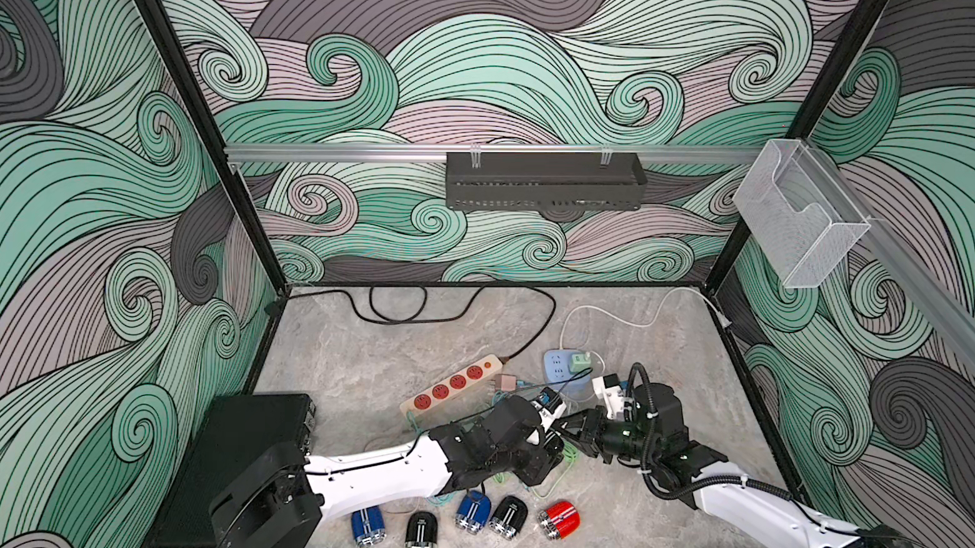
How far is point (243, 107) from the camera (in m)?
0.916
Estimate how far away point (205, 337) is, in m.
0.951
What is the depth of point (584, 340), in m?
1.118
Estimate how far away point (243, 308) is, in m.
1.096
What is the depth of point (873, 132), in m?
0.779
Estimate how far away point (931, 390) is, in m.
0.683
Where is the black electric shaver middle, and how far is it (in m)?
(510, 514), 0.820 m
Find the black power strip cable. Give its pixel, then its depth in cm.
(389, 302), 120.8 cm
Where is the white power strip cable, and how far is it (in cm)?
(724, 321), 119.0 cm
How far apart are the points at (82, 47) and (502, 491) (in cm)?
97.5
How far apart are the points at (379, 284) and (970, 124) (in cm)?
113.4
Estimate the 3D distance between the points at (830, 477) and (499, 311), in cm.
76.5
